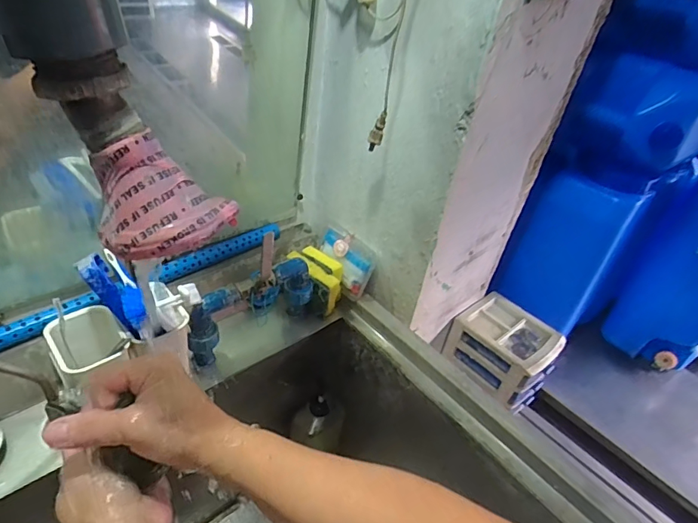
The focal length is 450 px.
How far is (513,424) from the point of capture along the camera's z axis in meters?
0.584

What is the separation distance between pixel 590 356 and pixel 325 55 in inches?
34.22

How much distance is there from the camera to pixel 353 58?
61.8cm

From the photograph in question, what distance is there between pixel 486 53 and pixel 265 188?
39.9 centimetres

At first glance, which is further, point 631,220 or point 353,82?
point 631,220

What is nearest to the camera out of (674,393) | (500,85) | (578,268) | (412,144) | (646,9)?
(500,85)

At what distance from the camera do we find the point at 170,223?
0.679 feet

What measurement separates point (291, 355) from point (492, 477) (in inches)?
12.84

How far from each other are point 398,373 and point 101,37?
586mm

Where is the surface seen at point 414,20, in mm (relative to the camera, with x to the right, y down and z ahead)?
(75, -282, 528)

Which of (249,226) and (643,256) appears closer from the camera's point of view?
(249,226)

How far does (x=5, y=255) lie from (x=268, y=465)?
422 millimetres

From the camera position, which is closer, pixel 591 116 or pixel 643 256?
pixel 591 116

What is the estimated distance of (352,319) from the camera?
0.744m

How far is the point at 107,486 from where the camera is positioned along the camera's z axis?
0.310 metres

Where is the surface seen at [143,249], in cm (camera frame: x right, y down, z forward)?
(-9.6, -0.5, 20.5)

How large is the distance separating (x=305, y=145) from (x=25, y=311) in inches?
18.49

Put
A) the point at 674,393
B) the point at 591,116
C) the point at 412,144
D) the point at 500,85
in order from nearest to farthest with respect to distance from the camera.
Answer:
the point at 500,85 → the point at 412,144 → the point at 591,116 → the point at 674,393

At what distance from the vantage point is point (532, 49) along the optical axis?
53.0 cm

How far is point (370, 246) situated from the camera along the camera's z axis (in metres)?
0.735

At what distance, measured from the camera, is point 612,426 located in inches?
36.64

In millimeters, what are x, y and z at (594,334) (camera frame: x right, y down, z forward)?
(581, 174, 1097)

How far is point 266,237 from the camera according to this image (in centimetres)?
56.6
